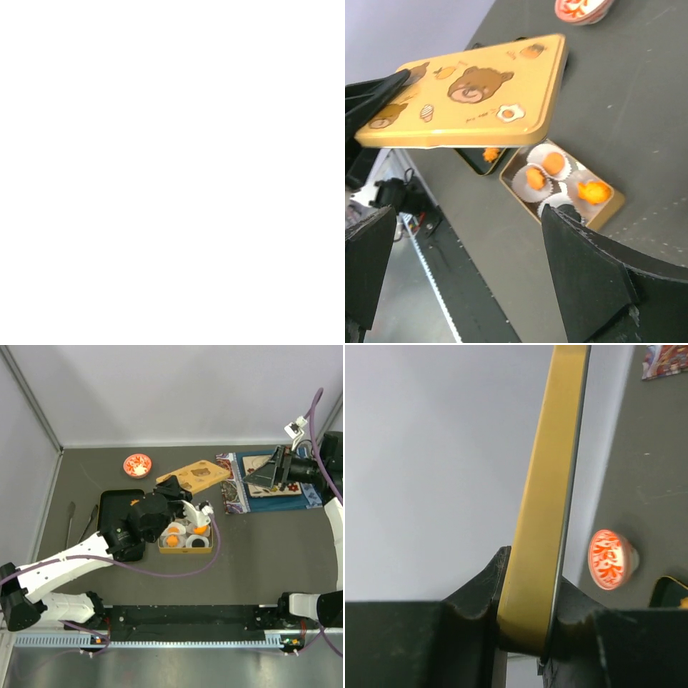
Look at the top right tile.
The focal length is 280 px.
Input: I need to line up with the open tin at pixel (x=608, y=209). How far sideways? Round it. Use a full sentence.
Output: Centering the tool tip on the open tin at pixel (x=608, y=209) calls for a sideways translation of 8 inches right.
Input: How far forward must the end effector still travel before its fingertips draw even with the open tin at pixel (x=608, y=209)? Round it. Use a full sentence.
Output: The axial distance from the jaws to the open tin at pixel (x=608, y=209) is 5 inches.
